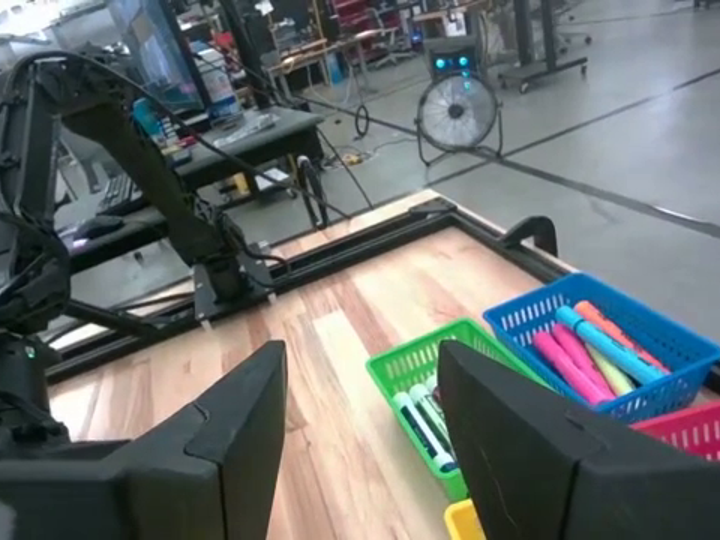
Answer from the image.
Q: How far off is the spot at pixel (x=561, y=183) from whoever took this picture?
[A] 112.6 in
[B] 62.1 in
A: [A]
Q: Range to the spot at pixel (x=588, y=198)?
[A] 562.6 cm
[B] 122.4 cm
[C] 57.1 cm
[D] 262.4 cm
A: [D]
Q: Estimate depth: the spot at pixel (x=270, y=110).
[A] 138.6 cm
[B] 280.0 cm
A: [A]
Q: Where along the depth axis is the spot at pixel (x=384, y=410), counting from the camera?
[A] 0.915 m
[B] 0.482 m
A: [B]
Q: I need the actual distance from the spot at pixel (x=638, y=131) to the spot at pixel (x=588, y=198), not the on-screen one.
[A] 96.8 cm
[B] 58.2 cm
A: [A]
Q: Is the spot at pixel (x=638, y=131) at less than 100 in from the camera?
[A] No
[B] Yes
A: [A]
